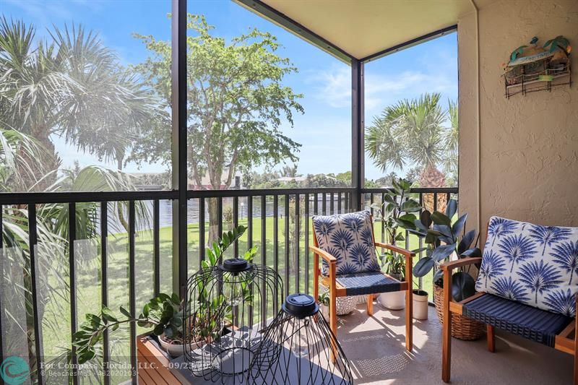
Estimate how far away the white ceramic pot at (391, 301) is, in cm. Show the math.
Edge pixels: (378, 300), (405, 300)
Real span ≈ 24.5 cm
Span in pixels = 405 - 378 = 27 px
Focal length ≈ 300 px
Depth = focal length · real span / span in pixels = 300 · 24.5 / 27 = 272.2 cm
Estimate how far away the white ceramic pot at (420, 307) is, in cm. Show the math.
Edge pixels: (420, 289), (420, 320)
Real span ≈ 26.3 cm
Span in pixels = 320 - 289 = 31 px
Depth = focal length · real span / span in pixels = 300 · 26.3 / 31 = 254.5 cm
